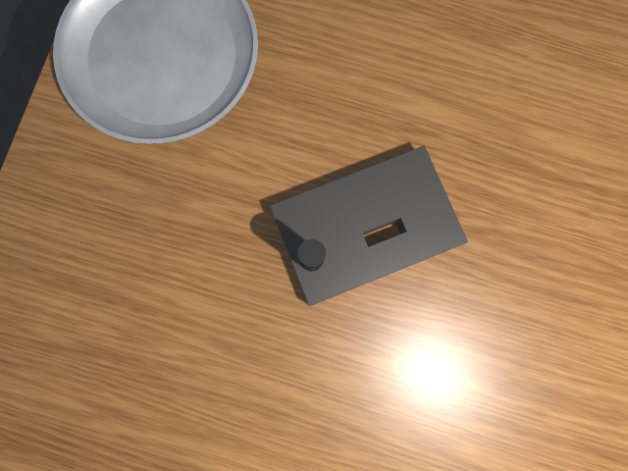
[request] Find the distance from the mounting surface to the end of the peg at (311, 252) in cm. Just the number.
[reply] 6.4
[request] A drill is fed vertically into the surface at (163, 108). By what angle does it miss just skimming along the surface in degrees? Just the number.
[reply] 90
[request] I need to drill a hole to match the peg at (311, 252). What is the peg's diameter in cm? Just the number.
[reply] 2.0
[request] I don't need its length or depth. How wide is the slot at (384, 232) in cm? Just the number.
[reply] 1.3
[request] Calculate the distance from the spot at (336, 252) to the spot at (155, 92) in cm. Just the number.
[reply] 23.0
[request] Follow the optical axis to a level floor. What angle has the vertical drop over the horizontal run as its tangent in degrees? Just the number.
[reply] 82
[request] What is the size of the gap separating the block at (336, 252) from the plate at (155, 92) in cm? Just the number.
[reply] 9.2
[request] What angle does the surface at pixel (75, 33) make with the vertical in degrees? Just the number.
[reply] 55
